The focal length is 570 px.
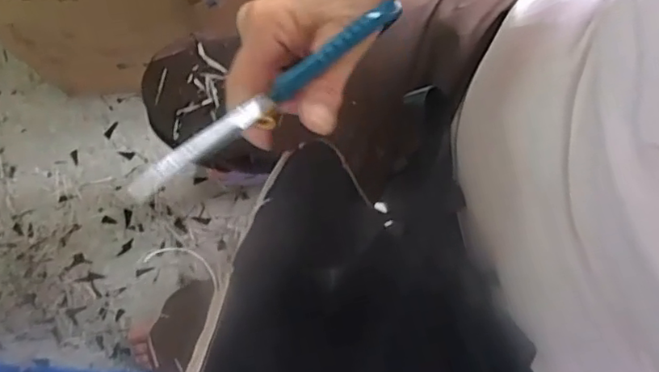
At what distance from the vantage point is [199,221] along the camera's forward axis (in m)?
1.005

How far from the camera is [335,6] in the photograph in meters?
0.293

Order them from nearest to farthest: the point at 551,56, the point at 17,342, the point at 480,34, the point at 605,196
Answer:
the point at 605,196, the point at 551,56, the point at 480,34, the point at 17,342

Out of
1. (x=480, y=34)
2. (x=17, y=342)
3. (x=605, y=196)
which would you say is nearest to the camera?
(x=605, y=196)

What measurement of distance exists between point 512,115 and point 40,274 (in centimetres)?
88.0

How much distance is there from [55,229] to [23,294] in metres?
0.119

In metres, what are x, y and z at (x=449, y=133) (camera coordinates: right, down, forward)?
(0.087, -0.039, 0.421)

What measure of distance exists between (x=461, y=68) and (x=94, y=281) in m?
0.792

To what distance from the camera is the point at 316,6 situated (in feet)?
0.956

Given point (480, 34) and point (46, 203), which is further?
point (46, 203)

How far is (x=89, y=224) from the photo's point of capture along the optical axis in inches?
39.19

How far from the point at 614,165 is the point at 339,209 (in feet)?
0.571

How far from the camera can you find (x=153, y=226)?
1.001m

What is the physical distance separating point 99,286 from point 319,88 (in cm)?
82.8

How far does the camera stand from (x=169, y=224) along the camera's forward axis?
1.003 meters

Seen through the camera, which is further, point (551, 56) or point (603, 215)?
point (551, 56)

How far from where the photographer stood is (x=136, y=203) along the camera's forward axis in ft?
3.299

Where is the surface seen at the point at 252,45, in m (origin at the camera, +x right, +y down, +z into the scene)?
(-0.039, -0.072, 0.290)

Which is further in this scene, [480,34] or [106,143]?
[106,143]

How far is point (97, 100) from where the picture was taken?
1029 millimetres

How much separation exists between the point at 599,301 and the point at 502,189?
9.1 cm

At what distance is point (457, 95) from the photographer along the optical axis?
0.423 metres

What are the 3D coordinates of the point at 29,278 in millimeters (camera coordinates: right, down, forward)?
(-514, 158, 974)
